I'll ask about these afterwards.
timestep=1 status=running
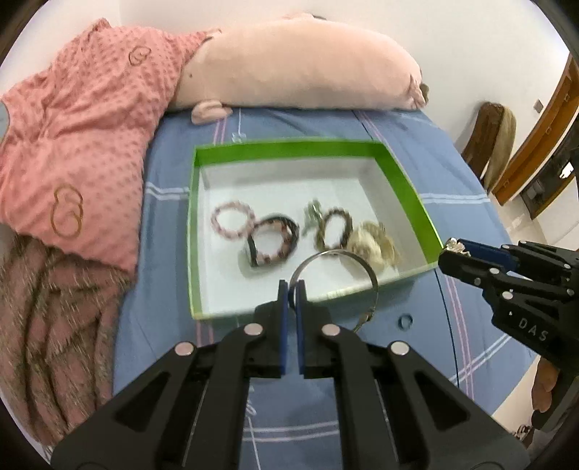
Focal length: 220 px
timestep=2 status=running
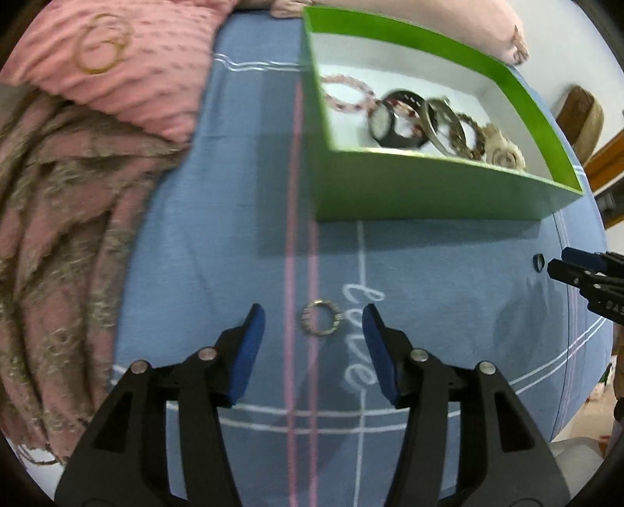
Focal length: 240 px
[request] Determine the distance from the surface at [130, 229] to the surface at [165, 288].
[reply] 4.8cm
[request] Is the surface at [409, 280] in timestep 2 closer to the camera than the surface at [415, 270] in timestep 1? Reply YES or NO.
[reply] YES
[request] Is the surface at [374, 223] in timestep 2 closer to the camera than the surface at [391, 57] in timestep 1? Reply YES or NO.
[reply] YES
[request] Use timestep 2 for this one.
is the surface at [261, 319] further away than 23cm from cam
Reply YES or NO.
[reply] NO
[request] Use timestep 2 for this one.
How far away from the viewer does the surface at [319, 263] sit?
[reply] 15.0cm
